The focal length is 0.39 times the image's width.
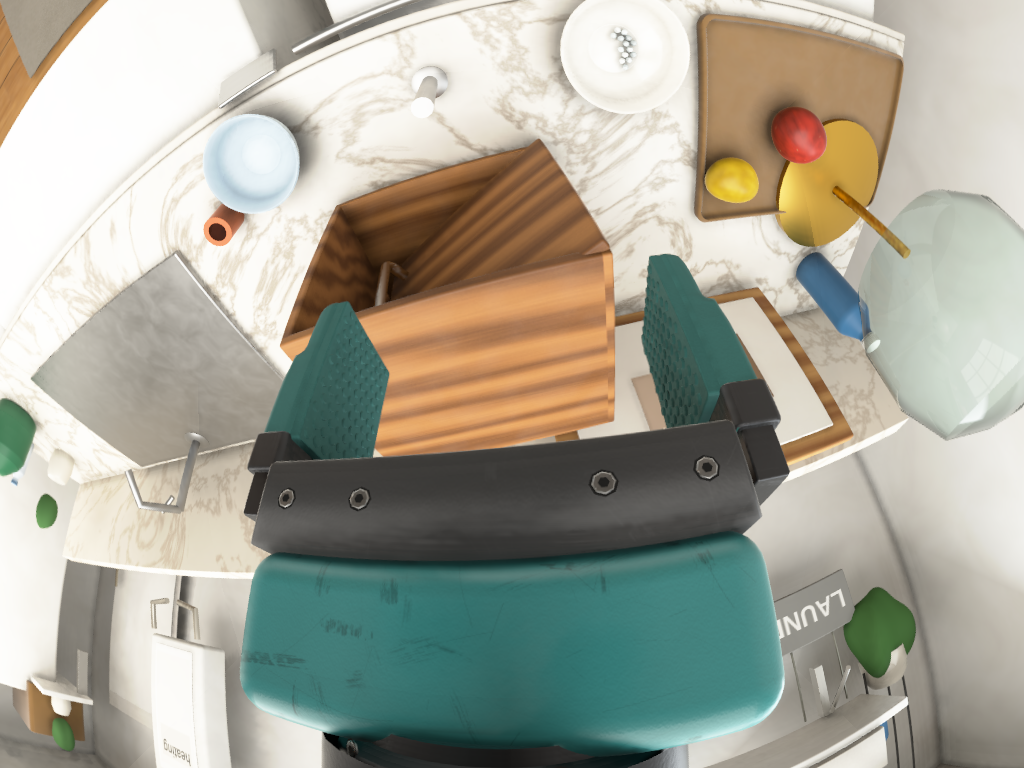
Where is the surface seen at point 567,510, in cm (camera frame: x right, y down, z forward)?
(0.9, 2.0, 6.0)

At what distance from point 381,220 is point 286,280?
0.203 metres

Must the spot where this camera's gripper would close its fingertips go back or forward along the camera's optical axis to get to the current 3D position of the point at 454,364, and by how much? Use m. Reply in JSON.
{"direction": "forward", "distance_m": 0.242}

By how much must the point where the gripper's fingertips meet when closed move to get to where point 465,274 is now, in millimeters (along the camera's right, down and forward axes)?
(-47, -96, 286)

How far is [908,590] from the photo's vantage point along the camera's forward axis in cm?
83.1

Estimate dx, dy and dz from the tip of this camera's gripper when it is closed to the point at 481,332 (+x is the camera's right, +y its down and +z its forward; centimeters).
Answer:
(-2.3, -2.3, 21.5)

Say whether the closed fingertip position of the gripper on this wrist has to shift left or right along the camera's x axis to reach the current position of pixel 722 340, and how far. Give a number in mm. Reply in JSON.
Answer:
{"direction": "right", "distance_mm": 52}

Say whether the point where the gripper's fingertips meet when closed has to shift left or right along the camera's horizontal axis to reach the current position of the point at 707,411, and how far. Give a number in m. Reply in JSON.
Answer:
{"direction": "right", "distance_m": 0.047}

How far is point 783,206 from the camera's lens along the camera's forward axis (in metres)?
0.541

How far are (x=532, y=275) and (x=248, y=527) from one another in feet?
2.913

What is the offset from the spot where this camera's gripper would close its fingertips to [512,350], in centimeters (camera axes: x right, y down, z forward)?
(0.4, -1.0, 23.8)

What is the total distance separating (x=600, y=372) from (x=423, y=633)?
381 mm

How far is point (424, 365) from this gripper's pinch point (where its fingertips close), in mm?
250

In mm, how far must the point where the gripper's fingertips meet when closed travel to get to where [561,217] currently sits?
251

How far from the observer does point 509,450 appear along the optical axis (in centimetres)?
6.9

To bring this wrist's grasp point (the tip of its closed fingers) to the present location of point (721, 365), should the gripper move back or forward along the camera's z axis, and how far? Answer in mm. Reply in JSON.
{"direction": "back", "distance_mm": 50}

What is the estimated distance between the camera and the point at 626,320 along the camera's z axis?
0.703 m

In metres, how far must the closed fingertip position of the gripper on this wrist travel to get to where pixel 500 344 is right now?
0.230

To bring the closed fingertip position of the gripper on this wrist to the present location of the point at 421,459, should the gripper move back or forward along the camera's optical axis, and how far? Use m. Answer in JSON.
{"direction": "back", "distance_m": 0.059}

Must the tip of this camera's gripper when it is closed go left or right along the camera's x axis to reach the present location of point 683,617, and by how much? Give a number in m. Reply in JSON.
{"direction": "right", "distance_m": 0.027}
